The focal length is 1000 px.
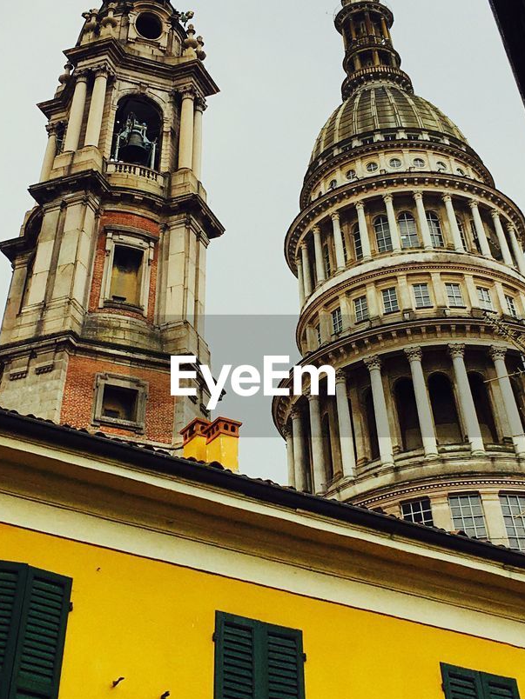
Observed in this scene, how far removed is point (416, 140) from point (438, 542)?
162 ft

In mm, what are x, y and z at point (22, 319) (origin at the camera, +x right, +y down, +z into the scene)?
(-7297, -910, 30356)

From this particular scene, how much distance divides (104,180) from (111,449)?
79.0 feet

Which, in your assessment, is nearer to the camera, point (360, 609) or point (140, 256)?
point (360, 609)

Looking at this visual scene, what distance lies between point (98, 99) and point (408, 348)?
19494 mm

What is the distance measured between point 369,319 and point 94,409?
84.1 feet

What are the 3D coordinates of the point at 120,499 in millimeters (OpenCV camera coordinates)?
(-1599, 1693, 11221)

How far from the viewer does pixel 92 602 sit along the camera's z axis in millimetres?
10382

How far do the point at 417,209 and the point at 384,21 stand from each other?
98.0 ft

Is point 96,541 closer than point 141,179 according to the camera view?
Yes

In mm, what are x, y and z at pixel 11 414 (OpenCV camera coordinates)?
(-2675, 692, 10638)

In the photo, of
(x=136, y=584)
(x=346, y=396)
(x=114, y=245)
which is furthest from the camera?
(x=346, y=396)

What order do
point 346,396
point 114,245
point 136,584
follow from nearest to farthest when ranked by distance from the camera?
point 136,584, point 114,245, point 346,396

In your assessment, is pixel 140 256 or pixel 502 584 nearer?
pixel 502 584

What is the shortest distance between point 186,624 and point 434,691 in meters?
3.11

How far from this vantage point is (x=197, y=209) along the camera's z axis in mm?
34247

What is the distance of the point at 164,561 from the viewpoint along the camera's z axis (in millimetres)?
11059

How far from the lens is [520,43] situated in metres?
4.04

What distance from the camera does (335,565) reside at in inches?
473

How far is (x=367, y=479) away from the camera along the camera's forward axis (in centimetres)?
4446

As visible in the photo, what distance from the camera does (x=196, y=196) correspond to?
112 feet

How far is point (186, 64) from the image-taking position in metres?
39.9

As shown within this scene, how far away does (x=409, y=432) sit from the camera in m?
47.3
